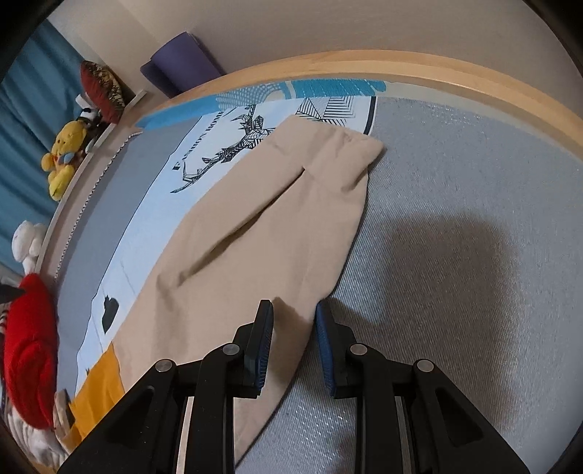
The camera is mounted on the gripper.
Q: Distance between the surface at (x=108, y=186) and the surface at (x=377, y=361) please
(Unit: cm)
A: 78.4 cm
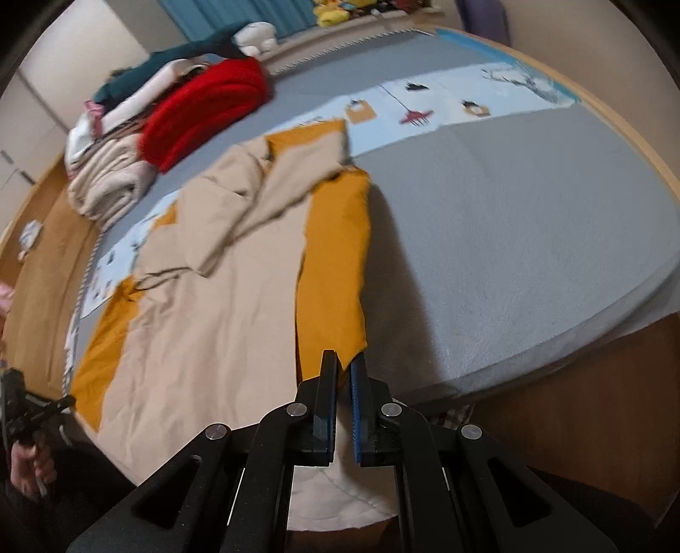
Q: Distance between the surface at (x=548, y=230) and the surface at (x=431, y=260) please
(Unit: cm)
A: 16.6 cm
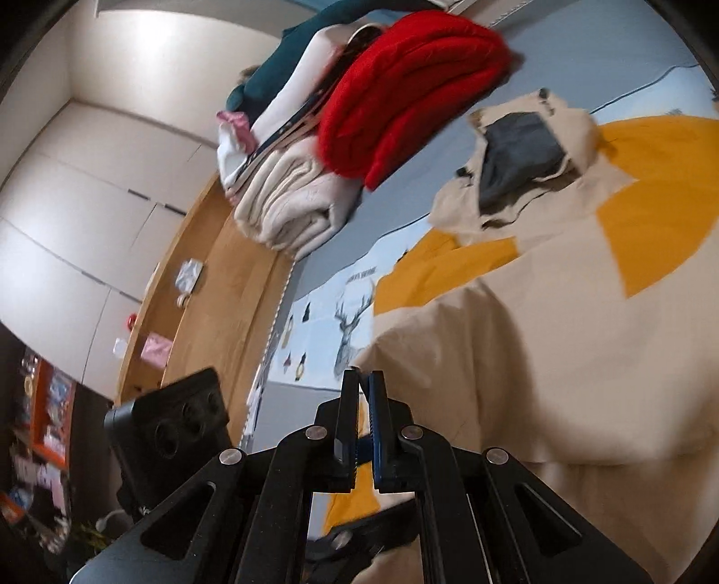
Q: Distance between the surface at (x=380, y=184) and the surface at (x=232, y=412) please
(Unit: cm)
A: 102.3 cm
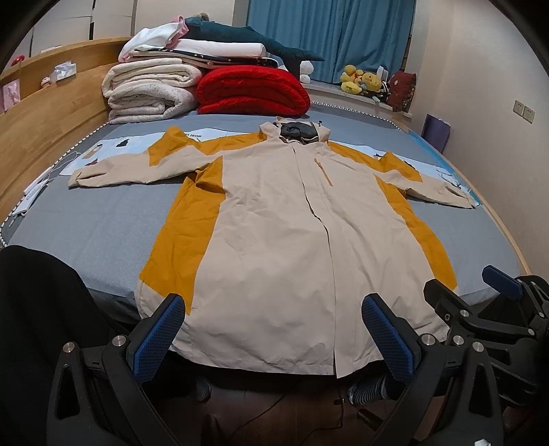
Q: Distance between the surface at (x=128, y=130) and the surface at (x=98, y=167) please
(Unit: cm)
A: 41.5 cm
